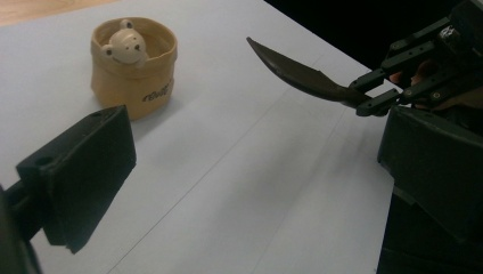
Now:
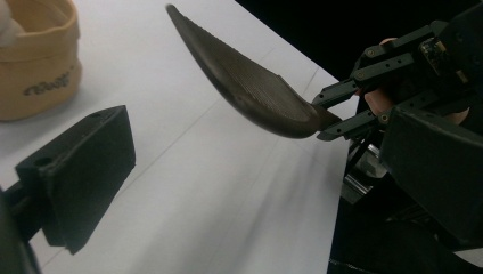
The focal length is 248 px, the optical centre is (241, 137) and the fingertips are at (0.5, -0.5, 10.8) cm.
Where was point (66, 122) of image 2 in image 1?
[164, 121]
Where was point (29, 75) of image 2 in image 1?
[147, 87]
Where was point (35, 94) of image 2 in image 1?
[149, 100]
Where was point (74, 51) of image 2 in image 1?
[172, 69]
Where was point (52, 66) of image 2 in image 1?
[160, 80]
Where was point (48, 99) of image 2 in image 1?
[155, 104]
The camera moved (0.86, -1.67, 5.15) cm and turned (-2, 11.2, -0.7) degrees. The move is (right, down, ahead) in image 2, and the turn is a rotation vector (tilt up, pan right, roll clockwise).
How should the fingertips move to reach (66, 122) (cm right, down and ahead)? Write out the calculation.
Same point in image 1: (164, 121)
Lens distortion: small
With the camera's turn undone = (164, 121) rotated by (2, -11.2, 0.7) degrees = (107, 109)
Parallax in x = 107 - 66 = 41 px
Pixels from centre = 107 - 241 = -134 px
Depth = (focal length × move right - pixels from centre × move ahead) / parallax = (248 × 0.86 - (-134) × 5.15) / 41 = (213.28 - (-690.1)) / 41 = 903.38 / 41 = 22.0 cm
Right of the camera ≈ -15.7 cm
Down from the camera ≈ -1.3 cm
Offset = (right, down, depth) - fingertips = (-15.7, -1.3, 22.0) - (0.5, -0.5, 10.8) = (-16.2, -0.8, 11.2) cm
Between the fingers? no
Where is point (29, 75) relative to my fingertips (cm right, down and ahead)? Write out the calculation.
Same point in image 1: (147, 87)
Lens distortion: small
With the camera's turn undone = (147, 87) rotated by (2, -11.2, 0.7) degrees = (86, 71)
Parallax in x = 86 - 29 = 57 px
Pixels from centre = 86 - 241 = -155 px
Depth = (focal length × move right - pixels from centre × move ahead) / parallax = (248 × 0.86 - (-155) × 5.15) / 57 = (213.28 - (-798.25)) / 57 = 1011.53 / 57 = 17.7 cm
Right of the camera ≈ -15.3 cm
Down from the camera ≈ -4.4 cm
Offset = (right, down, depth) - fingertips = (-15.3, -4.4, 17.7) - (0.5, -0.5, 10.8) = (-15.8, -3.9, 6.9) cm
Between the fingers? no
